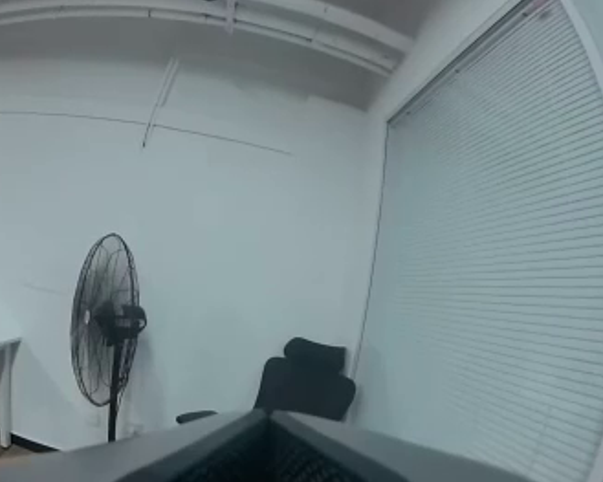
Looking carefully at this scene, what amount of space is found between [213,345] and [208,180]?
95.5cm

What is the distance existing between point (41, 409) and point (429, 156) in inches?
99.46

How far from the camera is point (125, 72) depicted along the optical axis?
151.9 cm

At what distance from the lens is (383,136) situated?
1580mm

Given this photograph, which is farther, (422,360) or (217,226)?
(217,226)

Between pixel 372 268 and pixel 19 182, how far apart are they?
87.14 inches

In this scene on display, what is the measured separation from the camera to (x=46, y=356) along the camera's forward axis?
3.705ft

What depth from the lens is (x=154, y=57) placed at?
62.44 inches

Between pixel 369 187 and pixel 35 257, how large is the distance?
2045 mm

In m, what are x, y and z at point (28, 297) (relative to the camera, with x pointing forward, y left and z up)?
(1.156, 1.607, -0.290)

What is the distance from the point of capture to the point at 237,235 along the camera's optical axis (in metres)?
1.547

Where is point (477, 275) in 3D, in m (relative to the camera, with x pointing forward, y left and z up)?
(0.804, -0.556, -0.097)

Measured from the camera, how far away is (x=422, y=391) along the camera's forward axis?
2.856 feet

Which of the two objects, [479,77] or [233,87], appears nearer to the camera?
[479,77]

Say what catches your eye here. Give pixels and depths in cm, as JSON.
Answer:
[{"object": "black standing fan", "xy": [107, 314], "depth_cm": 103.3}]

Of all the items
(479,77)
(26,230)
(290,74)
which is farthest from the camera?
(290,74)

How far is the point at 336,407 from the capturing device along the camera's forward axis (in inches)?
47.07

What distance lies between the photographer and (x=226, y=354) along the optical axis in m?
1.425
